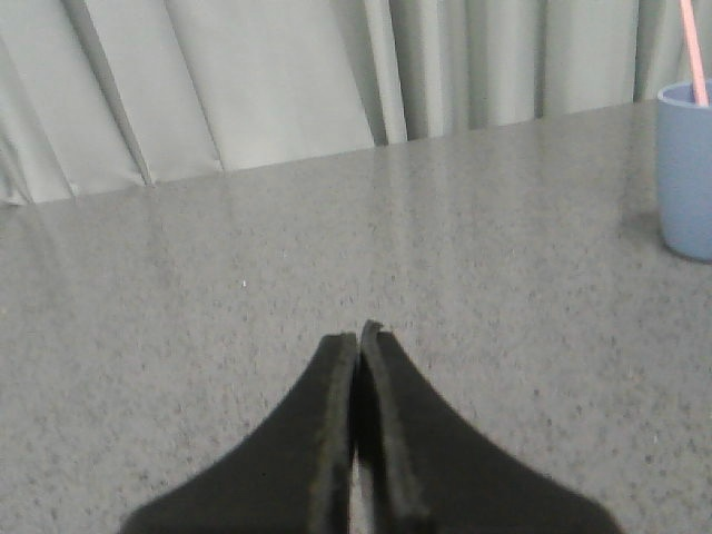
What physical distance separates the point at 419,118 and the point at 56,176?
45.0 cm

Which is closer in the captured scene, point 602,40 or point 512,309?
point 512,309

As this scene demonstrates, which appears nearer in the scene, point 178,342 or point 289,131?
point 178,342

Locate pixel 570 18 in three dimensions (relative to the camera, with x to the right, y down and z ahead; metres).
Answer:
(0.268, -0.281, 0.691)

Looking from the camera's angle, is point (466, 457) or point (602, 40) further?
point (602, 40)

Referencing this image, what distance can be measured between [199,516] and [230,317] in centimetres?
31.9

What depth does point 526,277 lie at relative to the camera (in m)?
0.363

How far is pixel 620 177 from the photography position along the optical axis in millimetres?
494

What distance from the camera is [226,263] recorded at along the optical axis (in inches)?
17.51

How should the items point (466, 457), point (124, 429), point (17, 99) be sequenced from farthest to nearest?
point (17, 99) > point (124, 429) > point (466, 457)

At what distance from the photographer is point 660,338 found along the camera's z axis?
0.952 ft

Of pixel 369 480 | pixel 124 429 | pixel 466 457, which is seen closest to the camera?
pixel 466 457

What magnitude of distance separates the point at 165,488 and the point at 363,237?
25.1 centimetres

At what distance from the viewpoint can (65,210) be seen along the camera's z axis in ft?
2.032

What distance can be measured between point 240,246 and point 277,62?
0.265 m

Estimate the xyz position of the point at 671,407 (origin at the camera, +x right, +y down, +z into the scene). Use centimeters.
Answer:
(14.1, 7.4, 24.7)

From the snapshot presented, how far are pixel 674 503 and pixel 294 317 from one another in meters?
0.225

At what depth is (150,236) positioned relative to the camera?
0.517 metres

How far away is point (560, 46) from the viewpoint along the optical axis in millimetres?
709

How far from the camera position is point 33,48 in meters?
0.574

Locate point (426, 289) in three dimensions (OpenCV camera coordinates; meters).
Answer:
(0.047, 0.032, 0.365)

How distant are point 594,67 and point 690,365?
1.777ft

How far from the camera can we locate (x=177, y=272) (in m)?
0.442
